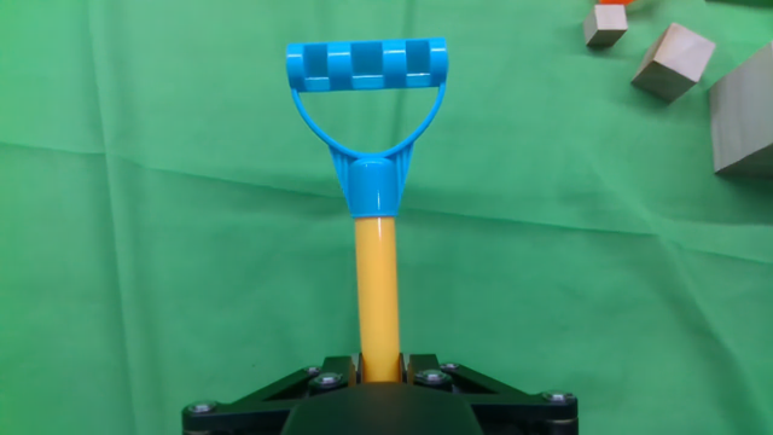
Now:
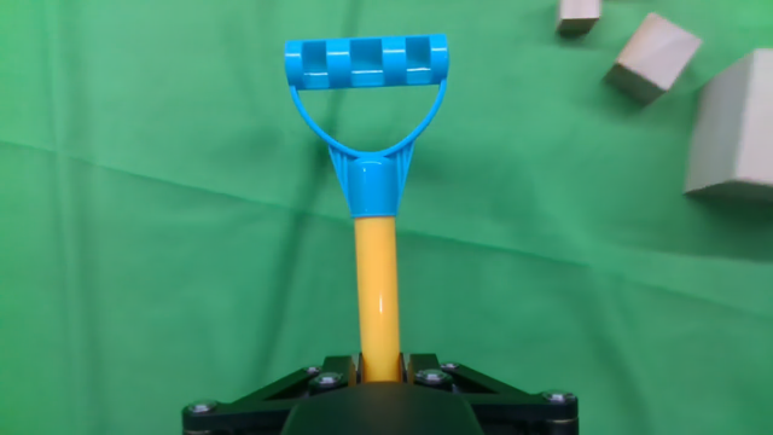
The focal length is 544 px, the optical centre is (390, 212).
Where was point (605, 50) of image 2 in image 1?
[630, 59]
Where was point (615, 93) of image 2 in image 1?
[643, 93]
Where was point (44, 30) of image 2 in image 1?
[84, 35]
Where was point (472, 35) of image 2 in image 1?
[517, 46]
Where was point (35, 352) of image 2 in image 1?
[66, 376]
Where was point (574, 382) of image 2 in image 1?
[654, 348]
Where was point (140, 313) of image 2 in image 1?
[200, 319]
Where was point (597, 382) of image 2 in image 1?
[674, 346]
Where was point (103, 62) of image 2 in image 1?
[153, 66]
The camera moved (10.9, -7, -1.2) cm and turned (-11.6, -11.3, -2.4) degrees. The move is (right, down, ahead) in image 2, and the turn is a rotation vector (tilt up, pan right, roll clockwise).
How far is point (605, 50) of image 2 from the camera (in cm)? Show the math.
Same point in image 1: (630, 59)
Lens distortion: small
With the camera's turn undone = (630, 59) rotated by (11.6, 11.3, 2.4) degrees = (813, -83)
Parallax in x = 813 - 605 = 208 px
Pixels from centre = 813 - 390 = 423 px
Depth = (focal length * move right - pixels from centre * move ahead) / parallax = (544 * 10.9 - 423 * (-1.2)) / 208 = (5929.6 - (-507.6)) / 208 = 6437.2 / 208 = 30.9 cm
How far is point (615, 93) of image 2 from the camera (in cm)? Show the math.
Same point in image 1: (643, 93)
Lens distortion: small
With the camera's turn undone = (643, 93) rotated by (11.6, 11.3, 2.4) degrees = (823, -39)
Parallax in x = 823 - 615 = 208 px
Pixels from centre = 823 - 390 = 433 px
Depth = (focal length * move right - pixels from centre * move ahead) / parallax = (544 * 10.9 - 433 * (-1.2)) / 208 = (5929.6 - (-519.6)) / 208 = 6449.2 / 208 = 31.0 cm
